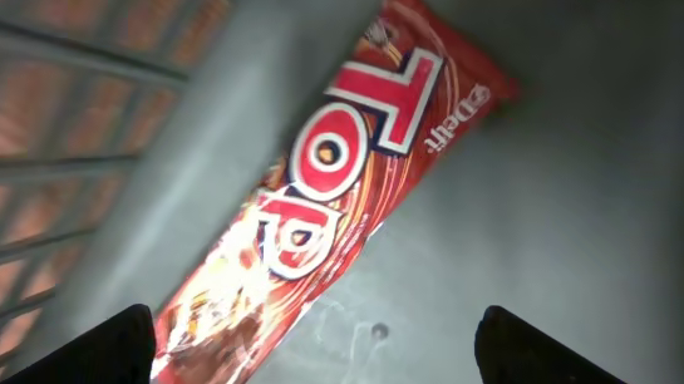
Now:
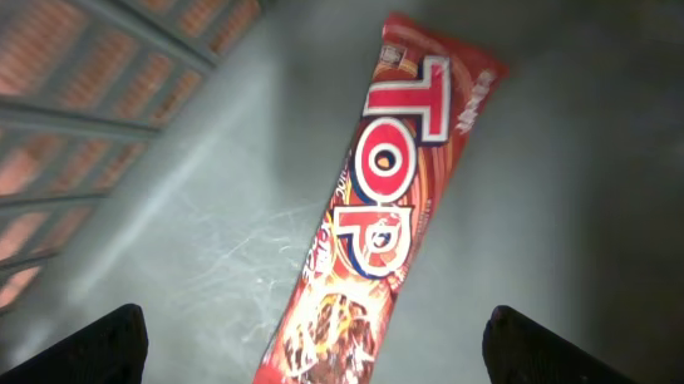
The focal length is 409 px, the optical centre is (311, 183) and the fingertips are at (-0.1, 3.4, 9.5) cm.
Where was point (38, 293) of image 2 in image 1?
[44, 332]
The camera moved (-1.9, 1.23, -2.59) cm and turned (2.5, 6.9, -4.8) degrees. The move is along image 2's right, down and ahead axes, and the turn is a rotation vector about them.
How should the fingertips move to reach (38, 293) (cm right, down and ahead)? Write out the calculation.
Same point in image 1: (44, 332)
Lens distortion: small
Without the rotation = (44, 332) rotated by (-2.5, -6.9, 4.8) degrees = (-52, 340)
Parallax in x = -52 - 38 = -90 px
Pixels from centre = -52 - 311 = -363 px
Depth = (focal length · move right - pixels from centre · move ahead) / parallax = (409 · (-1.9) - (-363) · (-2.59)) / (-90) = (-777.1 - 940.17) / (-90) = -1717.27 / (-90) = 19.1 cm
Right of the camera ≈ -12.9 cm
Down from the camera ≈ 5.2 cm
From the fingertips = (right, down, depth) - fingertips = (-12.9, 5.2, 19.1) - (-0.1, 3.4, 9.5) = (-12.8, 1.8, 9.6) cm
Would closing now pinch that exact spot? no
